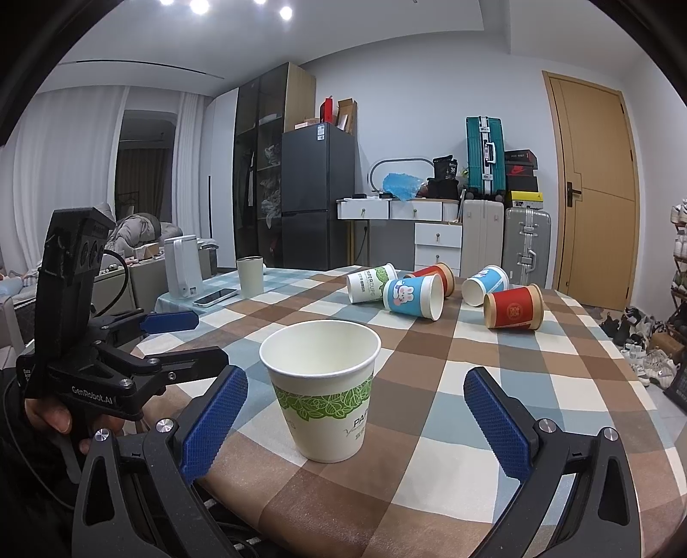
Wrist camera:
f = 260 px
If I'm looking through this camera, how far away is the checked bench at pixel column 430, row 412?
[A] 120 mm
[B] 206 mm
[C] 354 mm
B
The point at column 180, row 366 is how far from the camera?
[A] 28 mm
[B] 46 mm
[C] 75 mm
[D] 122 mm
D
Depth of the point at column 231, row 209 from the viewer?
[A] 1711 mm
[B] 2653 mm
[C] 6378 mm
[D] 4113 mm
B
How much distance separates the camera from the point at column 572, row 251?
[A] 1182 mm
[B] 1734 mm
B
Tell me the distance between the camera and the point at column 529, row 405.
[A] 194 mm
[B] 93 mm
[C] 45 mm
A
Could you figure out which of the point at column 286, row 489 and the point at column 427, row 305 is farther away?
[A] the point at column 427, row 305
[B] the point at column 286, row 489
A
